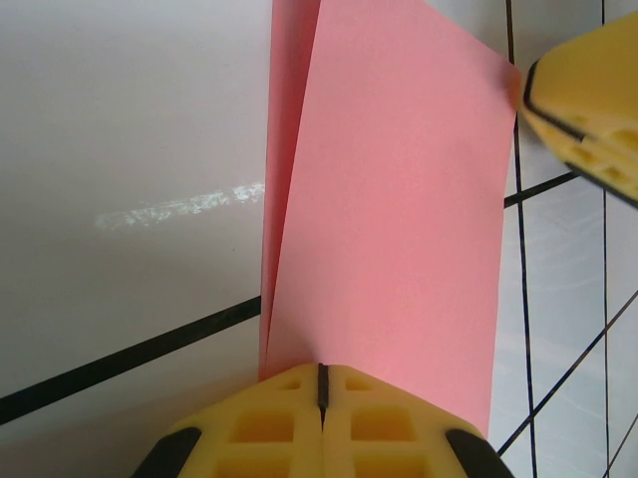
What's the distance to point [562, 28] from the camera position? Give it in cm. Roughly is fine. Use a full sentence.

From where the picture was taken, point [562, 28] is about 17 centimeters away.

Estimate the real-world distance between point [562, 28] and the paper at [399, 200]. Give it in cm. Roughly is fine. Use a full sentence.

The distance from point [562, 28] to the paper at [399, 200] is 13 centimeters.

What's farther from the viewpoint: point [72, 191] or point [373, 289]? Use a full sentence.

Depth comparison of point [72, 191] and point [373, 289]: the farther is point [373, 289].

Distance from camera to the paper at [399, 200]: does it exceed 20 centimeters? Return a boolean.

false

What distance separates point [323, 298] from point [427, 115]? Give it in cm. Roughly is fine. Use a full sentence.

The straight-line distance between point [323, 298] and point [427, 115] is 6 centimeters.

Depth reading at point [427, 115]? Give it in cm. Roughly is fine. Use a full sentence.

From the lens, point [427, 115] is about 11 centimeters away.

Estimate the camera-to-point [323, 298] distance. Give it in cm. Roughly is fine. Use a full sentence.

Relative to the camera, point [323, 298] sits at a depth of 10 centimeters.

